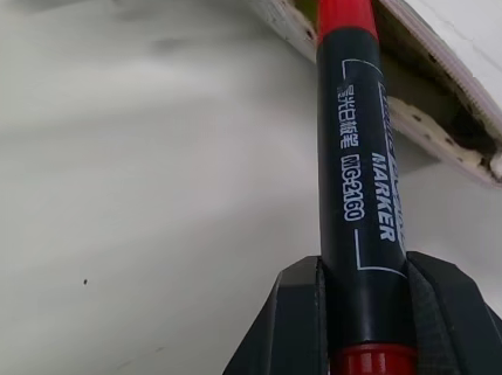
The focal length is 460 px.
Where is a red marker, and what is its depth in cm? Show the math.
Pixel: (359, 199)
Opposite edges: (319, 188), (397, 184)
Apparent span = √((397 − 319)² + (188 − 184)²) = 78 px
True span ≈ 1.7 cm
Distance = focal length × true span ÷ apparent span = 460 × 1.7 ÷ 78 = 10.0 cm
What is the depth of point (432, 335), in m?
0.07
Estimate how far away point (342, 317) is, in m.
0.08
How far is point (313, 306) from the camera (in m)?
0.07
